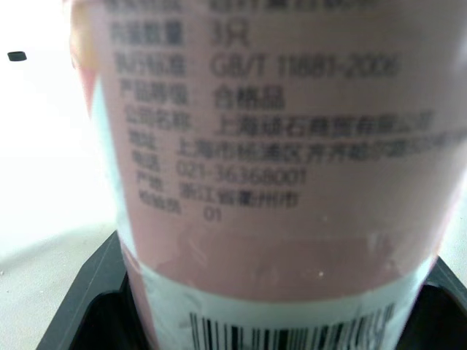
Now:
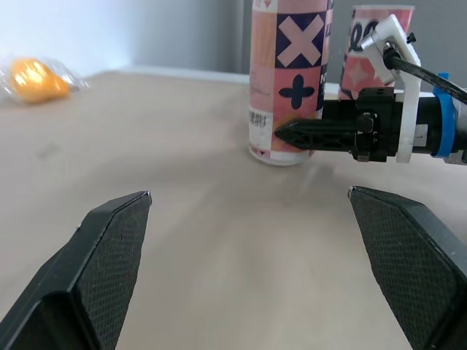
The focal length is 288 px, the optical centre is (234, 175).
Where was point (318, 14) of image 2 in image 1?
out of view
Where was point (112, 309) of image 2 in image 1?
on the gripper
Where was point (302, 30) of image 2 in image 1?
out of view
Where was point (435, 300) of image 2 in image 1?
on the gripper
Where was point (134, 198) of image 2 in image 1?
on the gripper
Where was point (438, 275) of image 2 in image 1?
on the gripper
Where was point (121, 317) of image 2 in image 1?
on the gripper
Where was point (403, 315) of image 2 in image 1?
on the gripper
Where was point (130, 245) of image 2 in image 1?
on the gripper
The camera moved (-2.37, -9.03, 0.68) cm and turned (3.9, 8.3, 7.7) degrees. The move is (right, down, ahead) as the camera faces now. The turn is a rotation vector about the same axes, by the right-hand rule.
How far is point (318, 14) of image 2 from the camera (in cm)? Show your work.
In image 1: out of view, so can't triangulate
Estimated depth ~ 22.2 cm
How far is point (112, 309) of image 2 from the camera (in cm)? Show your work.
In image 1: it moves with the camera, so can't triangulate
Estimated depth ~ 6.9 cm
